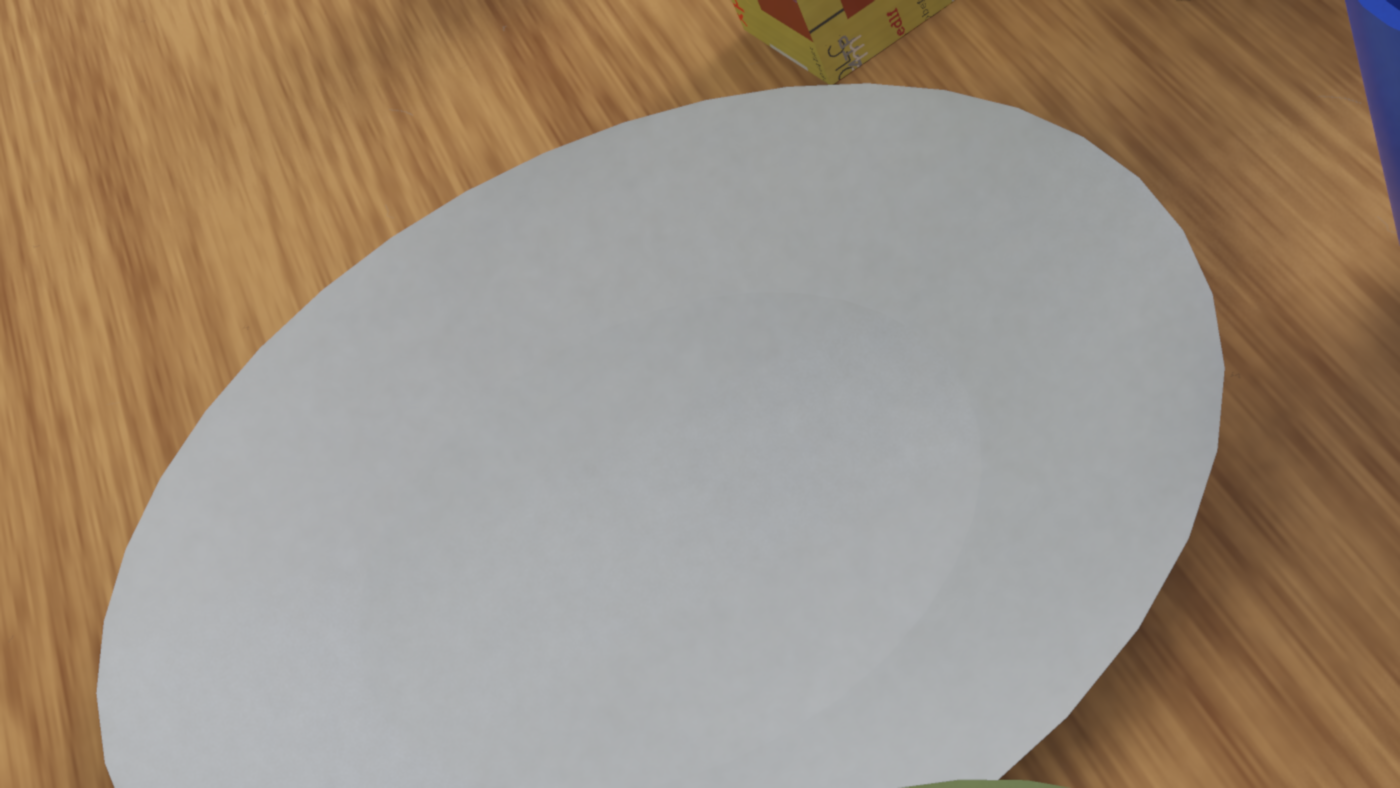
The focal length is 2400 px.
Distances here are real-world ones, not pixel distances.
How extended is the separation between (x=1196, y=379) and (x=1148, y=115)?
3.88 inches

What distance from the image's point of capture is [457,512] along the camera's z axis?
1.500 feet

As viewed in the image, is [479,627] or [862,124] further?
[862,124]

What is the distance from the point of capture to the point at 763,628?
0.407 metres

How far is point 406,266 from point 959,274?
0.121 metres

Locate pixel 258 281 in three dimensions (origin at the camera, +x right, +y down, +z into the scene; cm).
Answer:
(-10.0, -2.6, 54.6)

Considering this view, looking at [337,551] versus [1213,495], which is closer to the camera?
[1213,495]

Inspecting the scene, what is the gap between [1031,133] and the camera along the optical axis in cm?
45.3

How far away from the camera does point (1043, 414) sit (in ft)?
1.354

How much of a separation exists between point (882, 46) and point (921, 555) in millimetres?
154

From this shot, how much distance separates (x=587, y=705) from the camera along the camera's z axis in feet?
1.341

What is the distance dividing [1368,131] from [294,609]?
0.219m

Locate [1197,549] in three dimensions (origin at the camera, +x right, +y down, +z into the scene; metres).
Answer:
(0.081, 0.025, 0.391)

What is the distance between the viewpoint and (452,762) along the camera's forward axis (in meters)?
0.411

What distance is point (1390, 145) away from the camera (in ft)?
1.211

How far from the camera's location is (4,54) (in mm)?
675

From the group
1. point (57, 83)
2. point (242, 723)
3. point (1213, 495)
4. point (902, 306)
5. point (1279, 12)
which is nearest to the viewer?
point (1213, 495)
